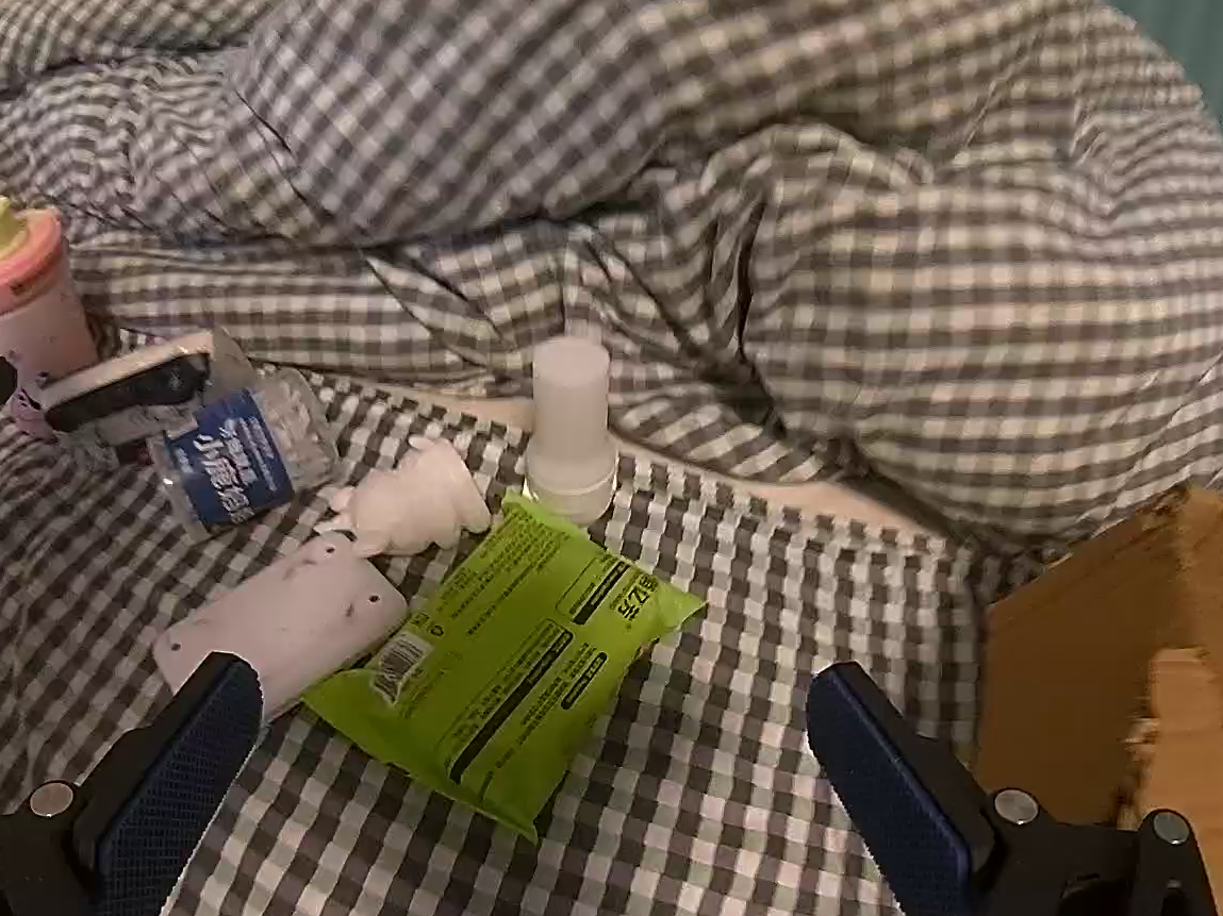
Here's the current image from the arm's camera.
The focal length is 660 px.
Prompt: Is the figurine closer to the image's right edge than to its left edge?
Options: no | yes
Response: no

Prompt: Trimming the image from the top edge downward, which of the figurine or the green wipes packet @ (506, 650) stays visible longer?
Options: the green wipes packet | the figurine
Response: the green wipes packet

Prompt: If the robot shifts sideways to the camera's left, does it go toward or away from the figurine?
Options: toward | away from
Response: toward

